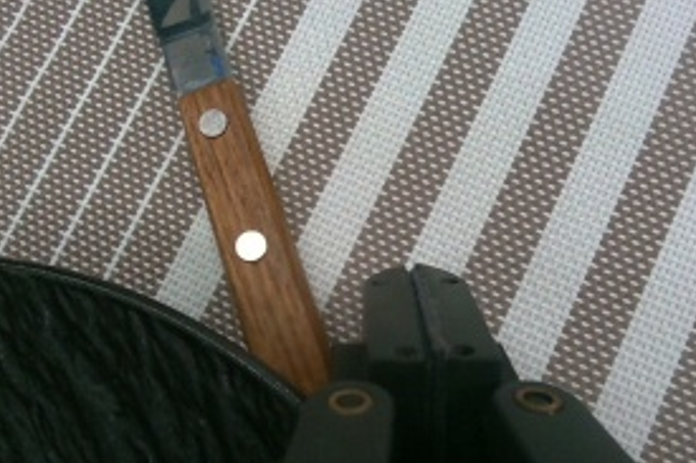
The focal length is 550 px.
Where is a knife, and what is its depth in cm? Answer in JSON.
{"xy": [282, 327], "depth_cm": 10.3}
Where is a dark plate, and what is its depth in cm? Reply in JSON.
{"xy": [26, 388], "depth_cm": 9.8}
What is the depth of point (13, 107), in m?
0.13
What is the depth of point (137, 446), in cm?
9.6
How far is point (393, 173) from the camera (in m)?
0.12
